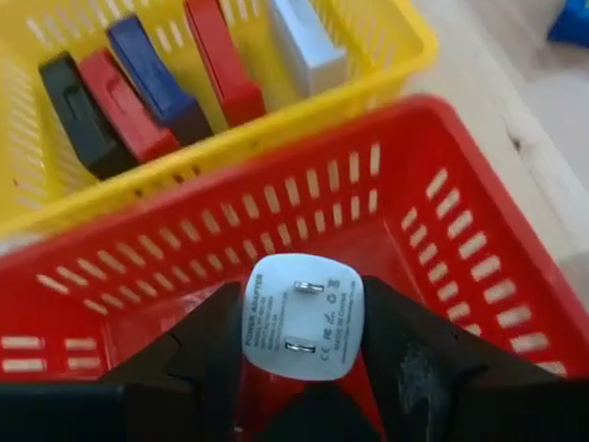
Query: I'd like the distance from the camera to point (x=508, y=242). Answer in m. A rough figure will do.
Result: Its depth is about 0.10 metres.
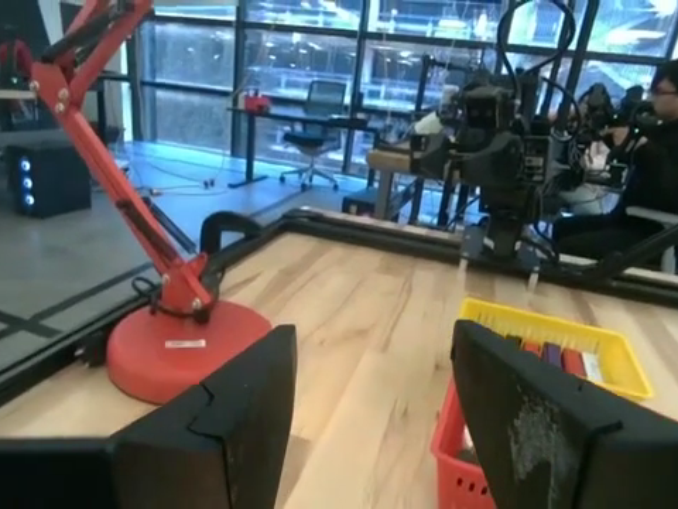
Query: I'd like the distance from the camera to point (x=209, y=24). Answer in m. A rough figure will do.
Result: Its depth is about 4.64 metres.
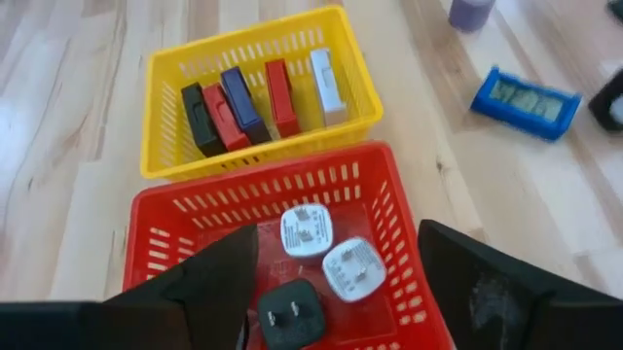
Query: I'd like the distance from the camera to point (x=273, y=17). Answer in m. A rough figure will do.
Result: Its depth is about 0.33 metres.
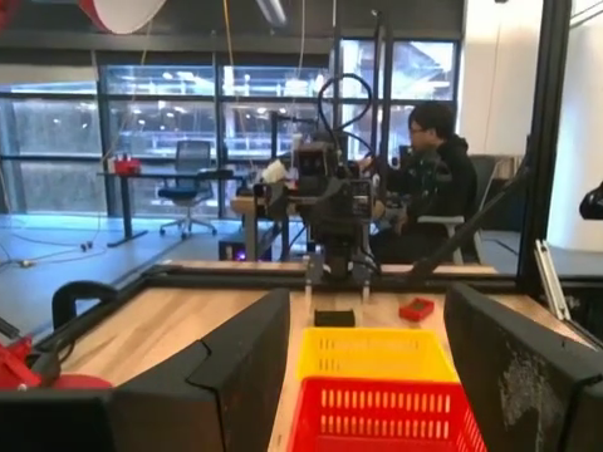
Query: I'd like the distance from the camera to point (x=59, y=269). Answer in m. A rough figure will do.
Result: Its depth is about 3.68 metres.
